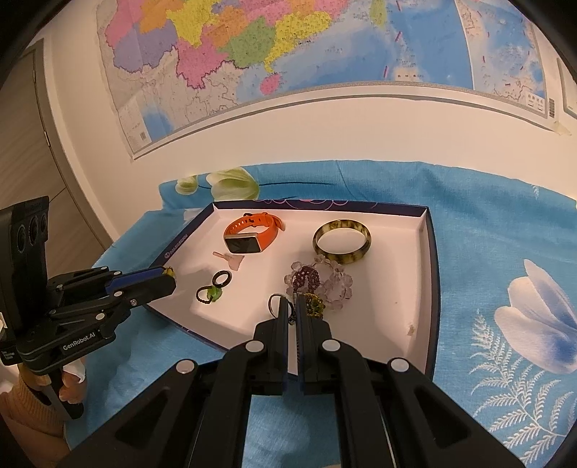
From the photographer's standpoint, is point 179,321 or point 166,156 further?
point 166,156

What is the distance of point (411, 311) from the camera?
15.3 cm

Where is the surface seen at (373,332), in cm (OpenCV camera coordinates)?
(6.3, 6.3, 15.0)

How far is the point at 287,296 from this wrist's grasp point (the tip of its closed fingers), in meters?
0.067

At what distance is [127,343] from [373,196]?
0.363 metres

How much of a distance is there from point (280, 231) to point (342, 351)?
20.5 centimetres

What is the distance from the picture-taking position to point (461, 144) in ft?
0.650

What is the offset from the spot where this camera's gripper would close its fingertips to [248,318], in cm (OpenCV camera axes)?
(-3.8, 2.5, 5.8)

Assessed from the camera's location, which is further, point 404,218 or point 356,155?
point 356,155

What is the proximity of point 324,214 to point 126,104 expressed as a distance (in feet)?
1.896

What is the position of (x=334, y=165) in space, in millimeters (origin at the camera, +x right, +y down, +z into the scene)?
(63, -118, 292)

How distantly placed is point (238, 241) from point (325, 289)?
115 millimetres

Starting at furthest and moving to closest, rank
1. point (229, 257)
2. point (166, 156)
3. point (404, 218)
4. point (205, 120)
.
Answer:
point (166, 156), point (205, 120), point (229, 257), point (404, 218)

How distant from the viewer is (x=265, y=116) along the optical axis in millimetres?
292

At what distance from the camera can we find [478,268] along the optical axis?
0.154 m

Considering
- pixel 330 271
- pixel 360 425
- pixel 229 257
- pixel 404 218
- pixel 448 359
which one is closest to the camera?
pixel 360 425

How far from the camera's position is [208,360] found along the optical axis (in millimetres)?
163

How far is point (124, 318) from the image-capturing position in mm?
116

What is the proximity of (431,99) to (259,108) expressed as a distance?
246 millimetres

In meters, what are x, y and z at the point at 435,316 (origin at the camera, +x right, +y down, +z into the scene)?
(0.096, 0.045, 0.118)

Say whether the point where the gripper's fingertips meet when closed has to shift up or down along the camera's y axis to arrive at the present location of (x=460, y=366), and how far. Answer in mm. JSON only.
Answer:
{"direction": "down", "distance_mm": 48}

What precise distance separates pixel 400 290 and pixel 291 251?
11.9cm

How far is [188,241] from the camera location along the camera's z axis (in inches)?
11.28

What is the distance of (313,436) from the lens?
0.340 ft

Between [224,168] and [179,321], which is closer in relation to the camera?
[179,321]

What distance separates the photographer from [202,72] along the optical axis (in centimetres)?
26.3

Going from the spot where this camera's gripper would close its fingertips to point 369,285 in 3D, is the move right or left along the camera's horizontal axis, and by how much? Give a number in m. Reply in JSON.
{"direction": "right", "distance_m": 0.068}
